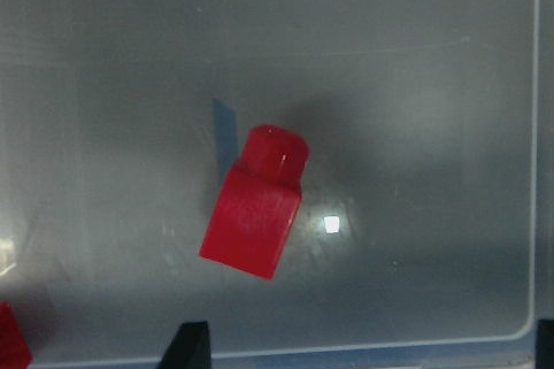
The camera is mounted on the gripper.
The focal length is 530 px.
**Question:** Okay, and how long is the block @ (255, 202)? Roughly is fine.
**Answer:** 60 millimetres

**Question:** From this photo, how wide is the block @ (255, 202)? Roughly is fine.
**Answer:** 31 millimetres

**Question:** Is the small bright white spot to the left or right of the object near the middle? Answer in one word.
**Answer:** Right

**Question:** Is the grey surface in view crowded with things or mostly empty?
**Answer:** The grey surface is mostly empty.

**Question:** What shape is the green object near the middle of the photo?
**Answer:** It's red, not green; blocky with a narrower end.

